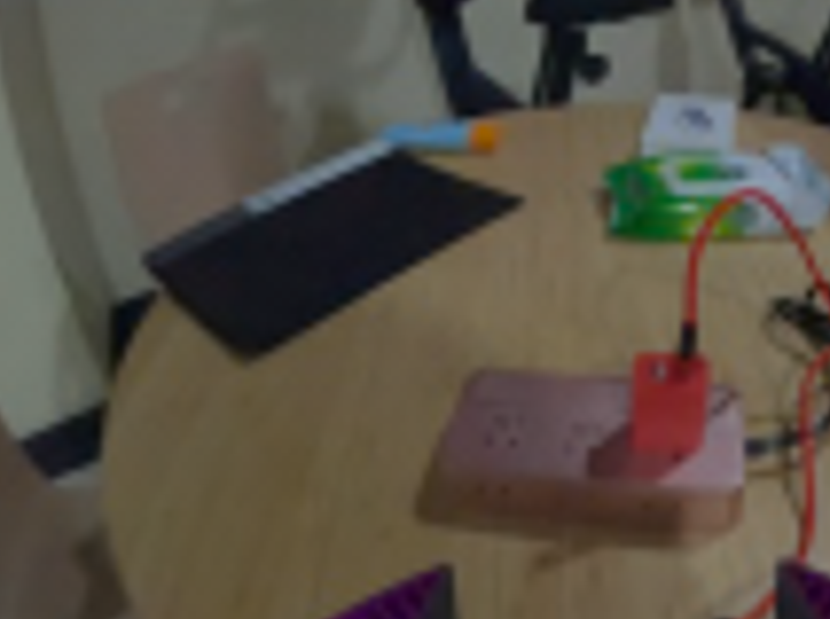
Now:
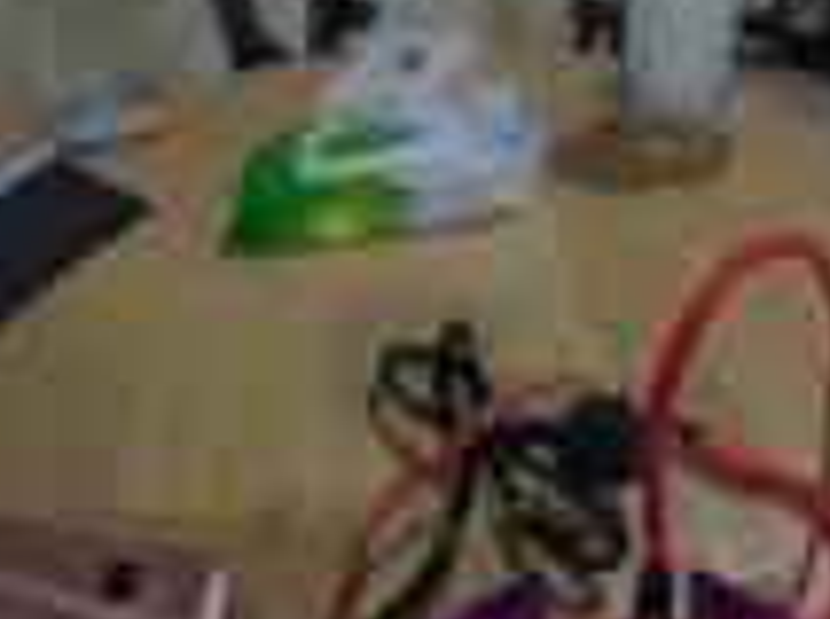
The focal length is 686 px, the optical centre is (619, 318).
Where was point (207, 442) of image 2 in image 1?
[660, 345]
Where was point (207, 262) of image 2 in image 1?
[600, 242]
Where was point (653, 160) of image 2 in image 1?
out of view
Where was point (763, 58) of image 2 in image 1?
out of view
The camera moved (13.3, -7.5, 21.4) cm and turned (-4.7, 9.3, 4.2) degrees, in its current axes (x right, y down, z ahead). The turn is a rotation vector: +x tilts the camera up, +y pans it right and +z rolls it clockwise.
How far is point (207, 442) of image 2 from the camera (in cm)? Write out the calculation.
Match in image 1: (660, 345)
Lens distortion: too large to triangulate
Depth ≈ 26.1 cm
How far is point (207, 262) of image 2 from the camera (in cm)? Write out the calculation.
Match in image 1: (600, 242)
Lens distortion: too large to triangulate
Depth ≈ 36.4 cm
